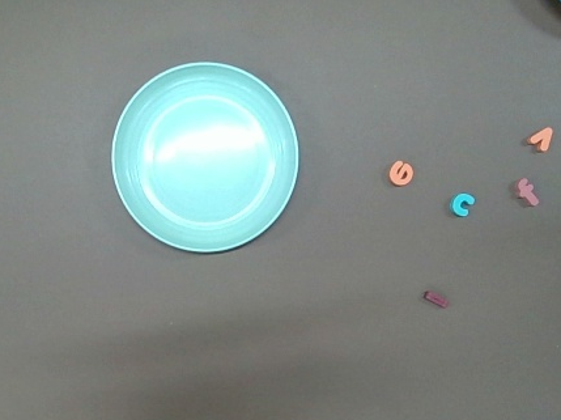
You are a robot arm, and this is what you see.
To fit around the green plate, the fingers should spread 7.8in.
